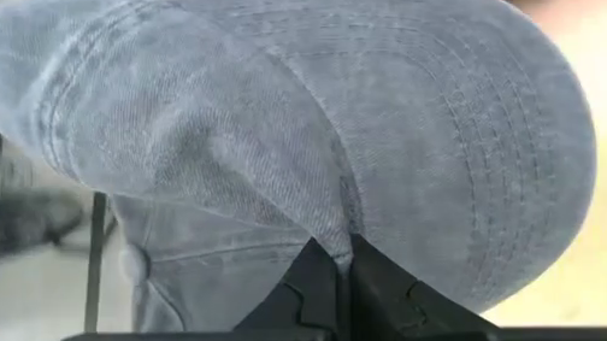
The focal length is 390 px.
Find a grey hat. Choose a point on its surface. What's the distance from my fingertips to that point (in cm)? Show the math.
Where the fingertips would meet: at (330, 244), depth ~ 11.0 cm
Grey hat: at (284, 111), depth ~ 10.9 cm
Forward = object depth - fingertip depth = 10.9 - 11.0 = -0.1 cm
Right of the fingertips ~ -1.3 cm
Down from the fingertips ~ -3.7 cm
Distance = sqrt(forward**2 + right**2 + down**2) = sqrt((-0.1)**2 + (-1.3)**2 + (-3.7)**2) = 3.9 cm
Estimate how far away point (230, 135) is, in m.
0.107
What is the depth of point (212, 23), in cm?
11.5
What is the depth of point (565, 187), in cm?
12.3
